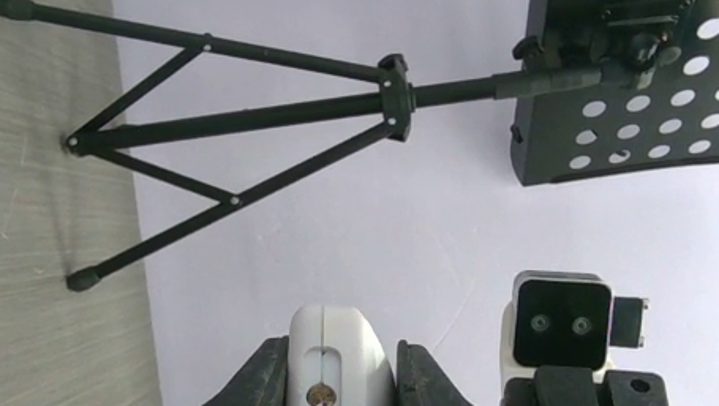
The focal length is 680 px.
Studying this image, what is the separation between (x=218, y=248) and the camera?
79.9cm

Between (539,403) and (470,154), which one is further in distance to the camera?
(470,154)

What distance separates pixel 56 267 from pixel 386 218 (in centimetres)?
37.3

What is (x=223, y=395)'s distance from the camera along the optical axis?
0.105m

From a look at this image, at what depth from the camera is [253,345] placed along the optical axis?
0.794m

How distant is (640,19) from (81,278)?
0.527m

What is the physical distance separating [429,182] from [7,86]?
44.9 cm

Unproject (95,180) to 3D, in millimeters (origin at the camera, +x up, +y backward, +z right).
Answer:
(21, -674, -260)

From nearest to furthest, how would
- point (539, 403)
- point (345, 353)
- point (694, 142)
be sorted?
point (345, 353), point (539, 403), point (694, 142)

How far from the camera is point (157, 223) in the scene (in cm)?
79.6

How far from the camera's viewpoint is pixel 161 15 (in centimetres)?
82.4

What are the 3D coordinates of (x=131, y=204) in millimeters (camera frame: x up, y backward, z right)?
(-3, -763, -255)

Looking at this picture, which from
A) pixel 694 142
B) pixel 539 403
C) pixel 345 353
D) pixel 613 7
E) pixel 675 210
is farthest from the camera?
pixel 675 210

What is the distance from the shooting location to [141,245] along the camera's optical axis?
0.585 m

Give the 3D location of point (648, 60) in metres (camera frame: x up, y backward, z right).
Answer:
(0.117, -0.585, 0.241)

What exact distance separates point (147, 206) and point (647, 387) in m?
0.644

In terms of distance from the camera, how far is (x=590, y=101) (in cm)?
68.0

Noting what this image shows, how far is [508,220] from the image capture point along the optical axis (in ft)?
2.620

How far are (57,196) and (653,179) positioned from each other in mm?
637

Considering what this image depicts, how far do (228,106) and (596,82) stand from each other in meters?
0.412

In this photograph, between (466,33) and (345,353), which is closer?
(345,353)

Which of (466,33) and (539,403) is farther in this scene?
(466,33)

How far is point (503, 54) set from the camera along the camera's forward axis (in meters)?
0.817
